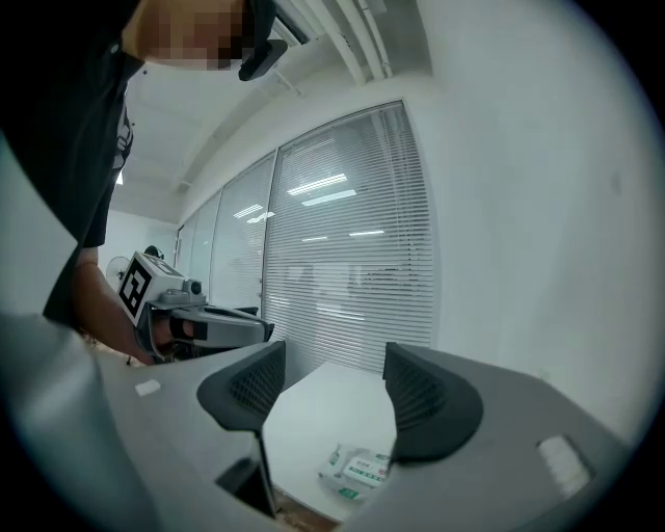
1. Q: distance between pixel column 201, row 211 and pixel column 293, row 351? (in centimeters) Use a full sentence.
The real-world distance between pixel column 201, row 211 and pixel column 293, row 351 is approximately 280.8 centimeters.
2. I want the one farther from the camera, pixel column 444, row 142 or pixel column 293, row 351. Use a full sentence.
In this photo, of pixel column 444, row 142 and pixel column 293, row 351, the more distant one is pixel column 293, row 351.
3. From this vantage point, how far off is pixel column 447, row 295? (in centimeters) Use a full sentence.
From where the picture was taken, pixel column 447, row 295 is about 57.1 centimeters away.
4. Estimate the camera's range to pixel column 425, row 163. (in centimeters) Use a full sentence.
Looking through the camera, pixel column 425, row 163 is about 64.1 centimeters away.
